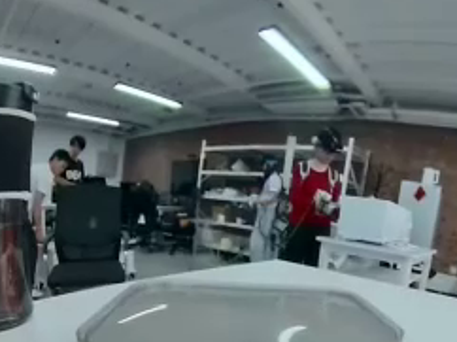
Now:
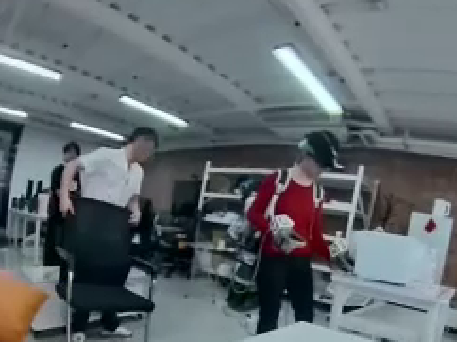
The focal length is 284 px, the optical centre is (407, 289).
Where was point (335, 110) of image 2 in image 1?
[323, 84]
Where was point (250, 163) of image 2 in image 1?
[244, 140]
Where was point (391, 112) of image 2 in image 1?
[379, 84]
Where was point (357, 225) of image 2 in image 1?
[349, 194]
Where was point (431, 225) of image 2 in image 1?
[420, 193]
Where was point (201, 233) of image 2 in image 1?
[201, 210]
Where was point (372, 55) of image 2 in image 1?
[355, 31]
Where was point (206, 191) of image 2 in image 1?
[204, 170]
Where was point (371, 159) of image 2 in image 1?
[361, 130]
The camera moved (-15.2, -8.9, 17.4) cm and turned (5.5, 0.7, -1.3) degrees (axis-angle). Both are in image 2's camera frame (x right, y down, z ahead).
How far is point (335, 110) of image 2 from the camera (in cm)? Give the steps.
In image 1: (323, 84)
Lens distortion: too large to triangulate
Depth: about 292.7 cm
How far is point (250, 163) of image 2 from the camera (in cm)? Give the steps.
In image 1: (244, 140)
Lens distortion: too large to triangulate
Depth: about 445.9 cm
